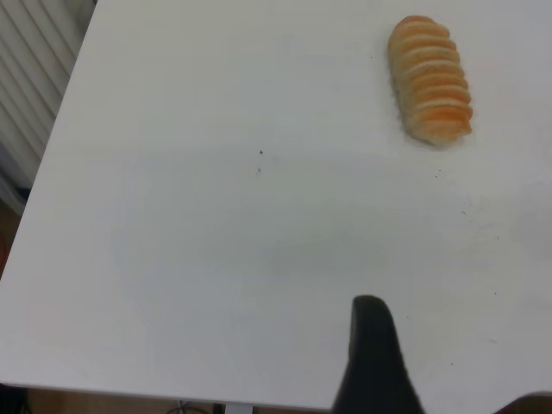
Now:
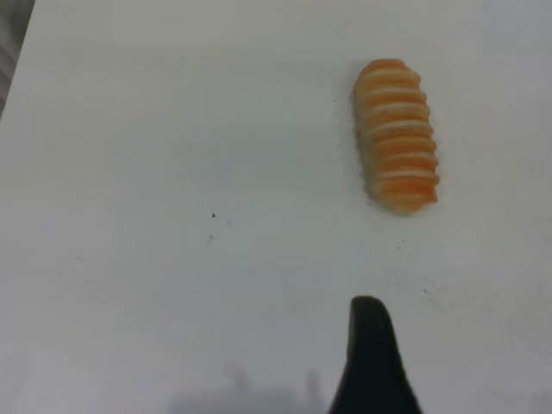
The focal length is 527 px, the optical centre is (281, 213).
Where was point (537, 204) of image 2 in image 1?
out of view
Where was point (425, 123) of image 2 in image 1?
[457, 65]
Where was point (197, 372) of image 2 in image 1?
[248, 283]
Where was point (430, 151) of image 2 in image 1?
[463, 87]
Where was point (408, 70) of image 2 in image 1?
[437, 24]
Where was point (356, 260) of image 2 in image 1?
[396, 187]
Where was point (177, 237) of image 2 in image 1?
[228, 170]
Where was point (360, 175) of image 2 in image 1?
[397, 117]
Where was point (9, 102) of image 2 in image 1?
[78, 64]
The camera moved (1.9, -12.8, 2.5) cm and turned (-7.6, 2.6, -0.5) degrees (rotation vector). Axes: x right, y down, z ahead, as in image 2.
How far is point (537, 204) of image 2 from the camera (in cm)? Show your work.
Same point in image 1: out of view, so can't triangulate
Estimated depth ~ 47.8 cm
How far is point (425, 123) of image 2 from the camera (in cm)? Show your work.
Same point in image 1: (457, 65)
Lens distortion: small
Corrected for the turn = (457, 65) rotated by (7.6, -2.6, 0.5) degrees = (440, -9)
Disparity in y = -9 - 123 = -132 px
Pixels from centre = -9 - 213 = -222 px
Depth = (focal length * move down - pixels from centre * move ahead) / disparity = (527 * (-12.8) - (-222) * 2.5) / (-132) = (-6745.6 - (-555)) / (-132) = -6190.6 / (-132) = 46.9 cm
